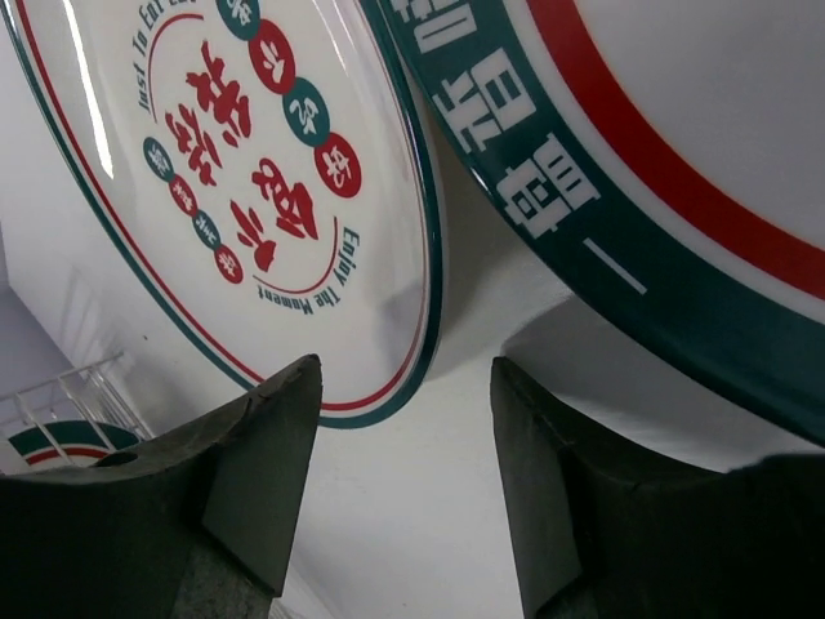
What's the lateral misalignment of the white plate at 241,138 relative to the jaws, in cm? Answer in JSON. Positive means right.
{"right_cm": -5.4}

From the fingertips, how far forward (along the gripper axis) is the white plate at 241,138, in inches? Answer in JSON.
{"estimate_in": 2.5}

